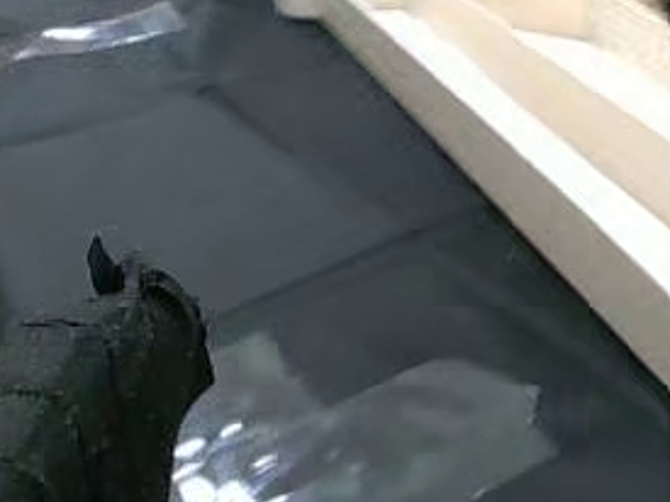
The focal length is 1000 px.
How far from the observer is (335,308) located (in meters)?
0.367

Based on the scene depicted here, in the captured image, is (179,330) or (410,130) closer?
(179,330)

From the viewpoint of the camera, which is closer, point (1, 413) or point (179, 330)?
point (1, 413)

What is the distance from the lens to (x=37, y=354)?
84 mm

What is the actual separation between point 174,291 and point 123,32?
600 millimetres

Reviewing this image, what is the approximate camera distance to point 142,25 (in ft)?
2.209

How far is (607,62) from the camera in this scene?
1.655 feet

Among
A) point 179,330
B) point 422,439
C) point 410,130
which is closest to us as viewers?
point 179,330

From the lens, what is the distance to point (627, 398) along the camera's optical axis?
303 mm

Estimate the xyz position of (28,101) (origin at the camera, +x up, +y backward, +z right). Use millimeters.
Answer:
(86, -586, -174)

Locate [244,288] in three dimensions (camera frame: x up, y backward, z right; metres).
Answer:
(-0.014, -0.386, -0.033)

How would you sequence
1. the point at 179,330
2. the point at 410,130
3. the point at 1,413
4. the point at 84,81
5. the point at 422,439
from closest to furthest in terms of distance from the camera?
1. the point at 1,413
2. the point at 179,330
3. the point at 422,439
4. the point at 410,130
5. the point at 84,81

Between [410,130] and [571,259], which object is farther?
[410,130]

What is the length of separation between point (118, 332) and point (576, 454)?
22.4cm

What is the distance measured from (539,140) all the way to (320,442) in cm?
15.6

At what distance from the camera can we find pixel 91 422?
0.079m

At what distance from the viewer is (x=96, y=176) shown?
0.490 metres

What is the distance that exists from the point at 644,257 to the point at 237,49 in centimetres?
37.3

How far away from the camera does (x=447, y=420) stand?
1.010ft

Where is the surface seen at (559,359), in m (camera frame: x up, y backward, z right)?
(-0.035, -0.323, 0.074)

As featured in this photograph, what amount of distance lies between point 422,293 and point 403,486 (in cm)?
9.5

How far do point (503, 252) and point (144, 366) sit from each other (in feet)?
0.996

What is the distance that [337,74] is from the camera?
22.12 inches
